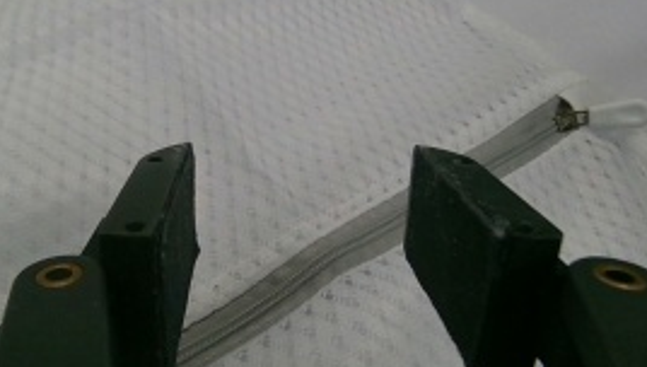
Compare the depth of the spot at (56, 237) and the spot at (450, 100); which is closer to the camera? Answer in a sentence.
It's the spot at (56, 237).
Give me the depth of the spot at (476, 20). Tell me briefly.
Roughly 0.257 metres from the viewpoint.
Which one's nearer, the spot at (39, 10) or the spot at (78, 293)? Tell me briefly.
Closer: the spot at (78, 293)
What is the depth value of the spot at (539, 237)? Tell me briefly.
Roughly 0.077 metres from the viewpoint.
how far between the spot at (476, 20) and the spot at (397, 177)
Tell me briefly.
About 0.109 metres, straight-line.
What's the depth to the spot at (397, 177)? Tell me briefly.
0.191 metres, roughly.
